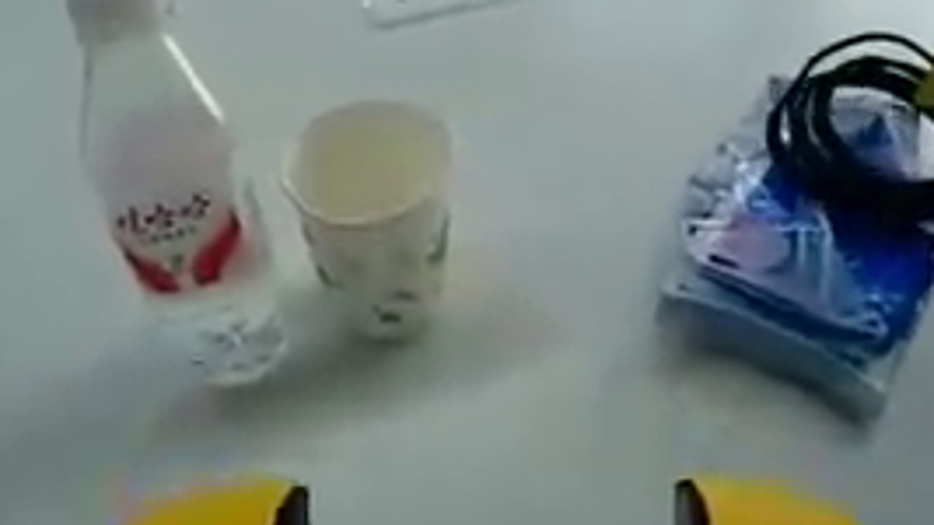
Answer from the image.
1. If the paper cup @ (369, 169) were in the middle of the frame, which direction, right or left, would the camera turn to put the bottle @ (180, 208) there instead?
left
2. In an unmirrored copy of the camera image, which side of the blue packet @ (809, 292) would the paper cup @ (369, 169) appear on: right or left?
left
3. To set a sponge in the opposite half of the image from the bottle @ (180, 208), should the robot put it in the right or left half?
right
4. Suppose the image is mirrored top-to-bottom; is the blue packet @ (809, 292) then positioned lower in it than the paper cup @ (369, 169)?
no
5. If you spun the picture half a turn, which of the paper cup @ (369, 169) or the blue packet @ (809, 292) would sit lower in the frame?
the paper cup
